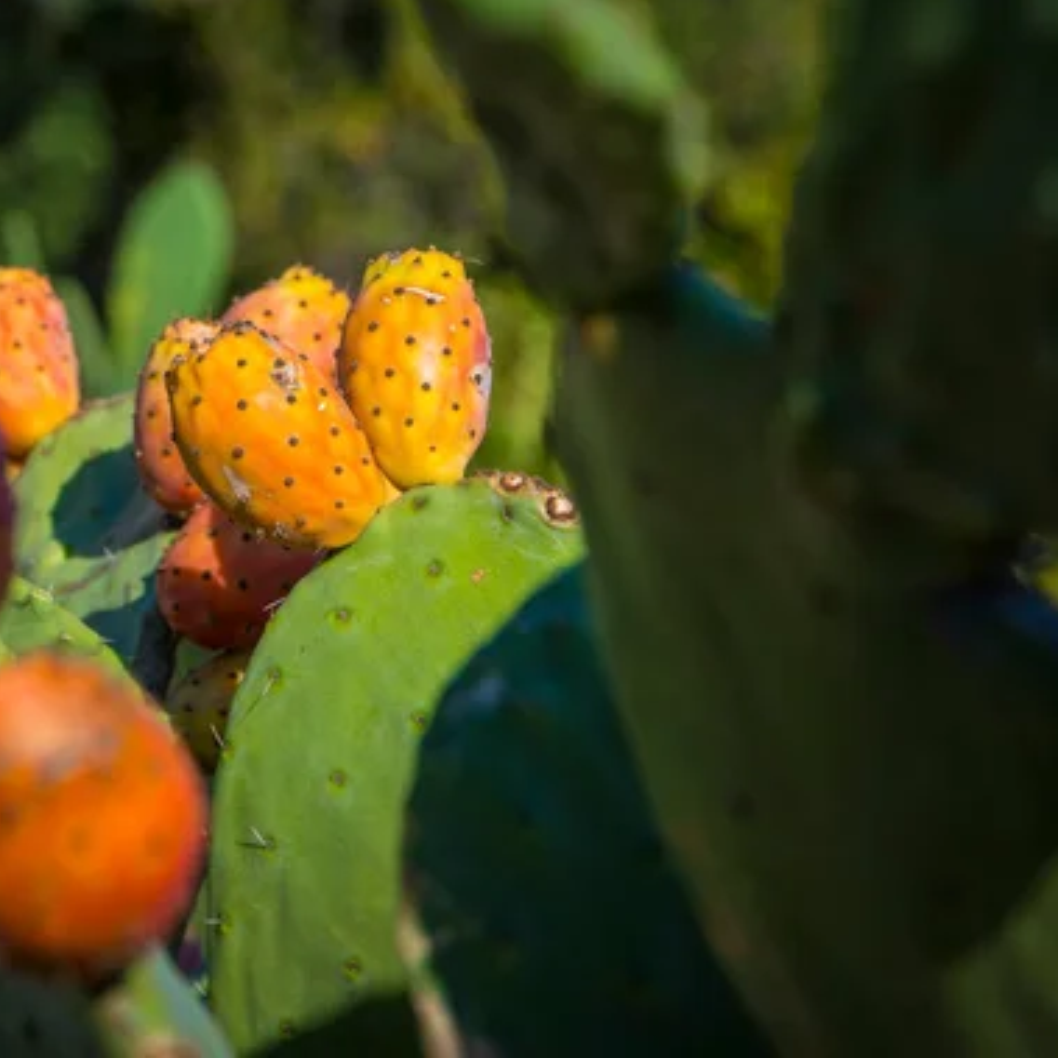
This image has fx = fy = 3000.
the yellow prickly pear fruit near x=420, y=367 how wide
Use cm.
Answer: It measures about 4.6 cm.
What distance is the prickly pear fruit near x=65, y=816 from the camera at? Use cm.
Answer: Its depth is about 60.6 cm.
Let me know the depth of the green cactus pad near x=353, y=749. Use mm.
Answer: 860 mm from the camera.
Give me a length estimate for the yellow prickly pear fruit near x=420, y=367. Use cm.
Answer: Roughly 7.0 cm at its longest.
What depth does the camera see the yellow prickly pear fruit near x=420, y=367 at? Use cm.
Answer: Maybe 90.5 cm.
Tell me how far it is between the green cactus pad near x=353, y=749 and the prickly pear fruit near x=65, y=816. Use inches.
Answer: Roughly 10.3 in in a straight line.
